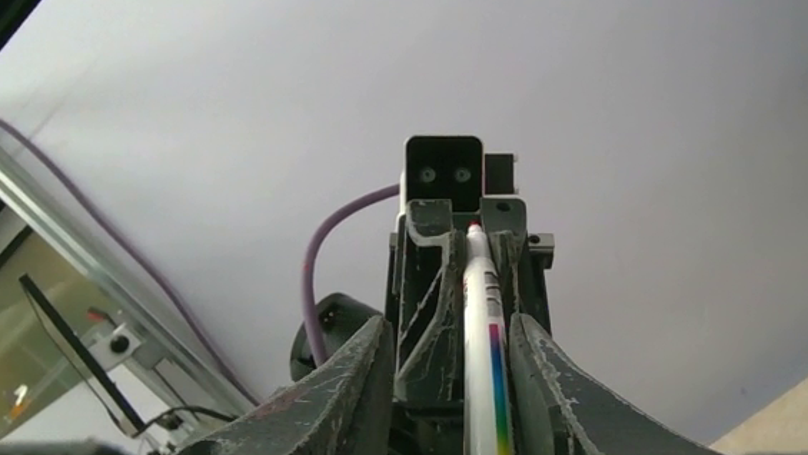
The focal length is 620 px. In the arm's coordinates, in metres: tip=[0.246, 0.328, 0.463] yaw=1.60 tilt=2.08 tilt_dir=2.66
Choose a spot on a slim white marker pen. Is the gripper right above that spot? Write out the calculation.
Slim white marker pen: pixel (485, 372)
Spot straight below the gripper: (466, 340)
Error right in the image ≈ 0.002 m
Error up in the image ≈ -0.015 m
Image right, in the arm's axes = (cos(yaw), sin(yaw)) = (cos(1.60), sin(1.60)) = (-0.029, 1.000)
Image up, in the arm's axes = (-sin(yaw), cos(yaw)) = (-1.000, -0.029)
Move = error right × image right + error up × image up = 0.002 × (-0.029, 1.000) + (-0.015) × (-1.000, -0.029) = (0.015, 0.002) m
Goal = tip + move = (0.246, 0.328) + (0.015, 0.002) = (0.261, 0.330) m
Length of the move = √(0.015² + 0.002²) = 0.015 m
Lined up (within 0.02 m)? 0.015 < 0.02, so yes
